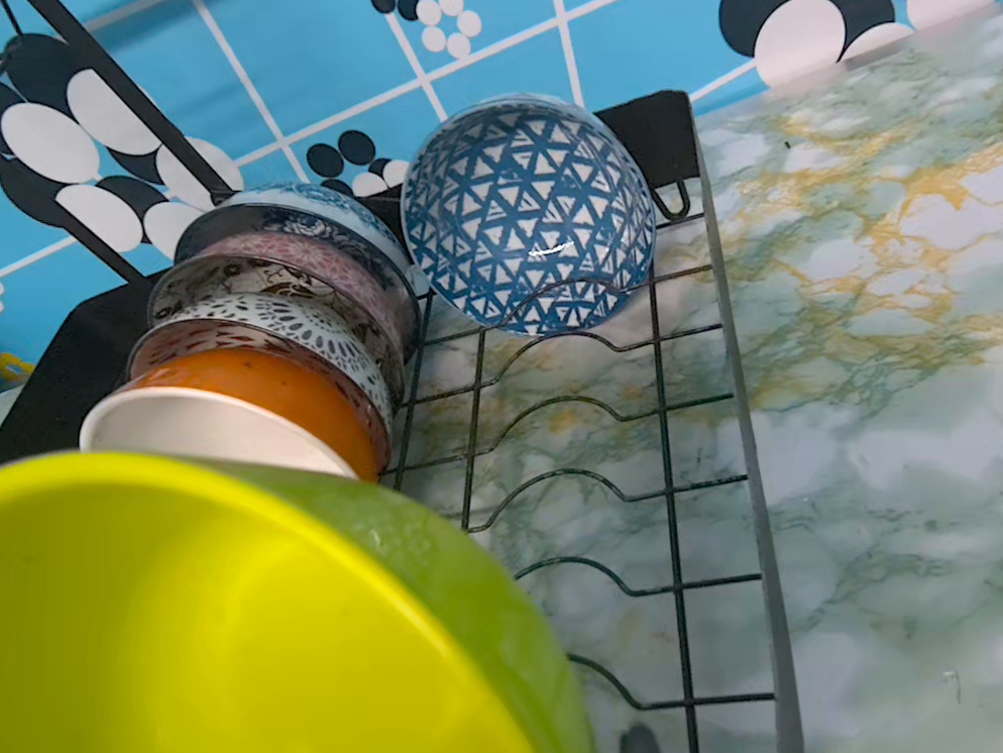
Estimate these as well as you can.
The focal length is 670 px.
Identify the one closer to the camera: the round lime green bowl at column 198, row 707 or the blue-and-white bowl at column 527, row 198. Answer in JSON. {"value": "round lime green bowl"}
